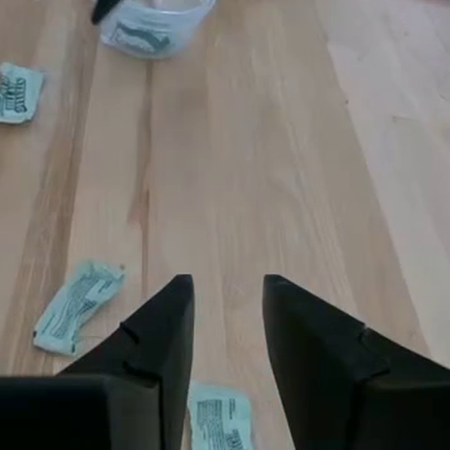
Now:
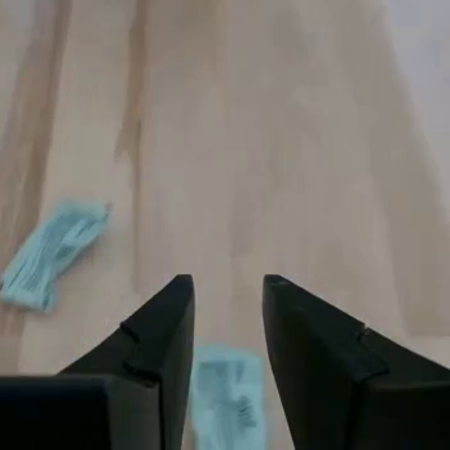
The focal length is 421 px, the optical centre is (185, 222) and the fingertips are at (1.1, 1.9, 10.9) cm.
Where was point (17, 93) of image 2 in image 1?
[45, 169]
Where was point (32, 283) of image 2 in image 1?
[61, 332]
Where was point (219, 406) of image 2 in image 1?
[214, 437]
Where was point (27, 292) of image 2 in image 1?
[57, 340]
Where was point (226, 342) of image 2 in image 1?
[220, 383]
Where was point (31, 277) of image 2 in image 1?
[60, 327]
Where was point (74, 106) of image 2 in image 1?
[92, 177]
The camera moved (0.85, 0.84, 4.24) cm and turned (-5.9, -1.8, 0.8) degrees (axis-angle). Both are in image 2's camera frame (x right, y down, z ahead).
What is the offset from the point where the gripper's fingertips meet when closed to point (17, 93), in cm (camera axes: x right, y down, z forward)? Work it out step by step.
Match in image 1: (45, 169)
Lens distortion: small
Corrected for the turn = (45, 169) rotated by (5.9, 1.8, -0.8) degrees = (56, 127)
Parallax in x = 56 - 17 = 39 px
Pixels from centre = 56 - 185 = -129 px
Depth = (focal length * move right - pixels from centre * move ahead) / parallax = (421 * 0.85 - (-129) * 4.24) / 39 = (357.85 - (-546.96)) / 39 = 904.81 / 39 = 23.2 cm
Right of the camera = (x - centre x) * depth / focal length = (17 - 185) * 23.2 / 421 = -9.3 cm
Down from the camera = (y - centre y) * depth / focal length = (93 - 222) * 23.2 / 421 = -7.1 cm
From the fingertips = (right, down, depth) - fingertips = (-9.3, -7.1, 23.2) - (1.1, 1.9, 10.9) = (-10.4, -9.0, 12.3) cm
If I closed now, would that point be between the fingertips? no
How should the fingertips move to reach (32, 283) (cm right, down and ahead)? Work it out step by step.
Match in image 1: (61, 332)
Lens distortion: small
Corrected for the turn = (61, 332) rotated by (5.9, 1.8, -0.8) degrees = (79, 288)
Parallax in x = 79 - 32 = 47 px
Pixels from centre = 79 - 185 = -106 px
Depth = (focal length * move right - pixels from centre * move ahead) / parallax = (421 * 0.85 - (-106) * 4.24) / 47 = (357.85 - (-449.44)) / 47 = 807.29 / 47 = 17.2 cm
Right of the camera = (x - centre x) * depth / focal length = (32 - 185) * 17.2 / 421 = -6.3 cm
Down from the camera = (y - centre y) * depth / focal length = (283 - 222) * 17.2 / 421 = 2.5 cm
From the fingertips = (right, down, depth) - fingertips = (-6.3, 2.5, 17.2) - (1.1, 1.9, 10.9) = (-7.4, 0.6, 6.3) cm
If I closed now, would that point be between the fingertips? no
